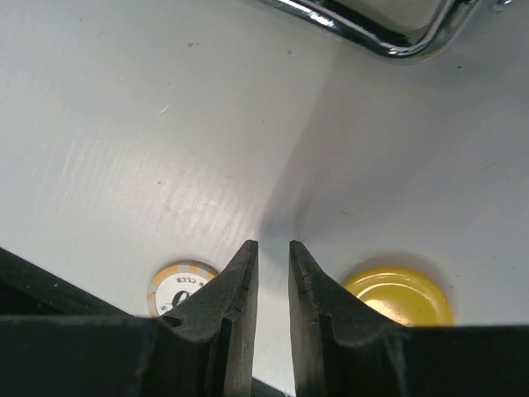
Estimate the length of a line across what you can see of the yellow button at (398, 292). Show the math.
True span ≈ 4.2 cm
Edges: (358, 272), (453, 319)
Apparent span = √((453 - 358)² + (319 - 272)²) = 106 px
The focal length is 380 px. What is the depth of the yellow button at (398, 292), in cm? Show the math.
Distance = focal length × true span / apparent span = 380 × 4.2 / 106 = 15.1 cm
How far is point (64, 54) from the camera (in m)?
0.149
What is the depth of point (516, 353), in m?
0.032
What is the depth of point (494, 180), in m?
0.139
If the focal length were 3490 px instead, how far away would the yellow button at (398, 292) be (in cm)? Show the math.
Distance = focal length × true span / apparent span = 3490 × 4.2 / 106 = 138.3 cm
